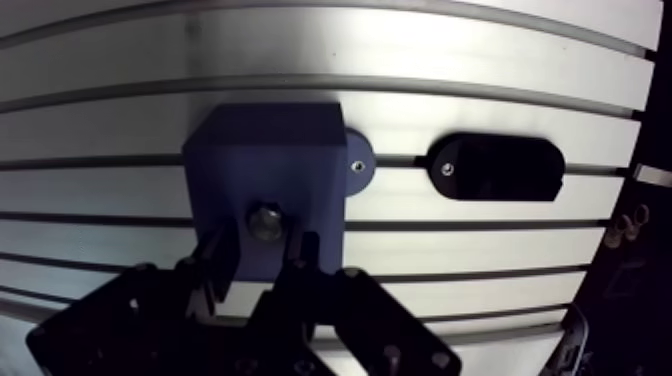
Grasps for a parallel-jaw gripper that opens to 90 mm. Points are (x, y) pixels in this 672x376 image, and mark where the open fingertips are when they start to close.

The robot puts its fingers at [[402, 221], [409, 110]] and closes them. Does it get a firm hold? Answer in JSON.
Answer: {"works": false, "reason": "misses"}

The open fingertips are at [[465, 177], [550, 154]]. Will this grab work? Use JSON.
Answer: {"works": false, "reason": "slips"}

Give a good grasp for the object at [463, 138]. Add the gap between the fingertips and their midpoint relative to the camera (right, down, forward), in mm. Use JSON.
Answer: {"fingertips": [[505, 120], [512, 205]], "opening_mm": 65, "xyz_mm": [119, -22, 236]}

